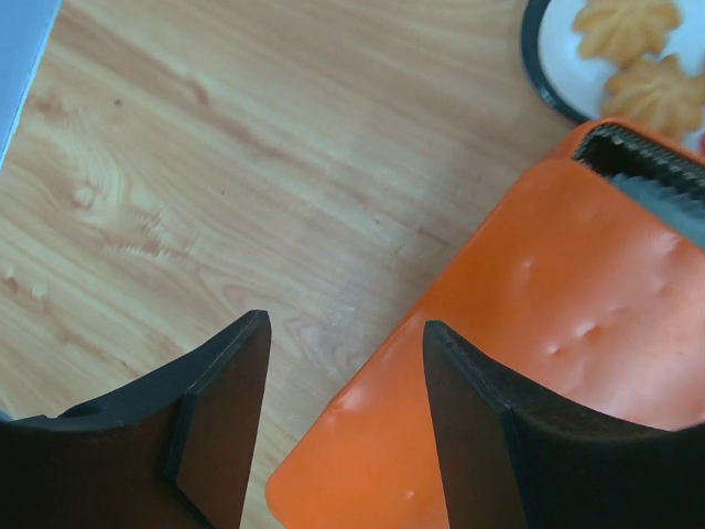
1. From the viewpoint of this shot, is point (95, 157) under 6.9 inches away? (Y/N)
N
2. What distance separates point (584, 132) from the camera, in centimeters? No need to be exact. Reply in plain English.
Seen from the camera, point (584, 132) lies at a depth of 18 centimeters.
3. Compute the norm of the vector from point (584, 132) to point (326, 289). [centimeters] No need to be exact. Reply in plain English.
The direct distance between point (584, 132) and point (326, 289) works out to 15 centimeters.
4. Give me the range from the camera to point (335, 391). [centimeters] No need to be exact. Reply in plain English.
The camera is separated from point (335, 391) by 27 centimeters.
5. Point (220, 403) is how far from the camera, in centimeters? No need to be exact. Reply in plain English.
Point (220, 403) sits 10 centimeters from the camera.
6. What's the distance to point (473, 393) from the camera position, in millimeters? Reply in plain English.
Seen from the camera, point (473, 393) lies at a depth of 89 millimeters.
